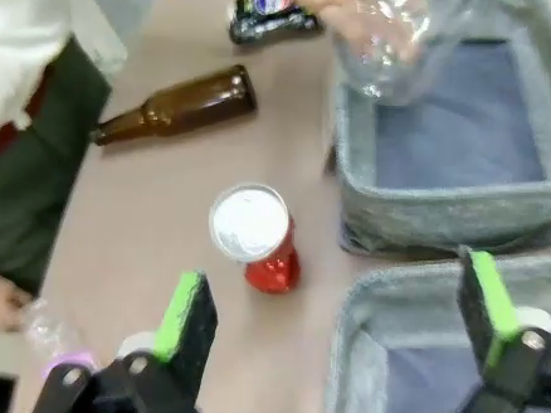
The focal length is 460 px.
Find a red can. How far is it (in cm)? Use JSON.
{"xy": [249, 215], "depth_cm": 29.3}
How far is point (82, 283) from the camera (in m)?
0.436
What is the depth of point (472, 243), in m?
0.308
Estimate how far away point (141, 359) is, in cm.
9.9
